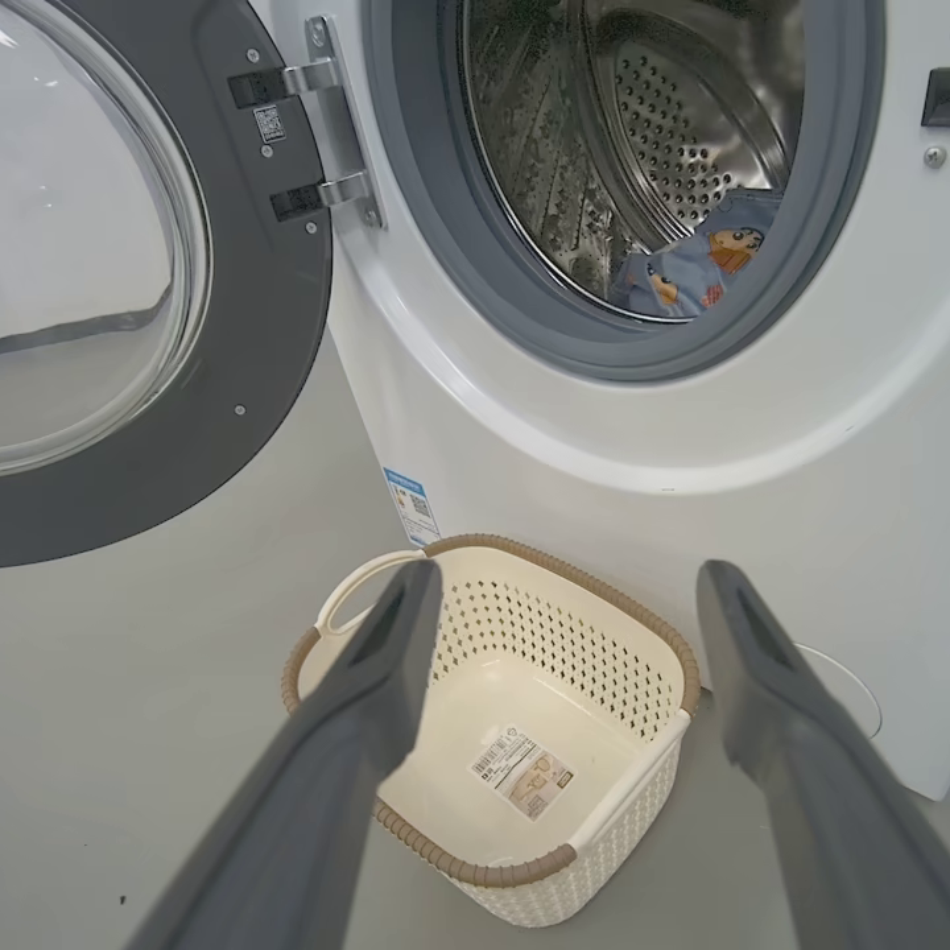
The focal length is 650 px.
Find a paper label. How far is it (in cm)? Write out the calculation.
Pixel: (516, 767)
Opposite edges: (490, 744), (556, 799)
Size in the image = √((556 - 490)² + (799 - 744)²) = 86 px
Physical size ≈ 6.9 cm
Depth = focal length × physical size / size in the image = 650 × 6.9 / 86 = 52.2 cm
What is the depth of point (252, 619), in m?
0.692
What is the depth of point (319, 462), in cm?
93.2
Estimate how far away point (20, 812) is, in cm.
54.9
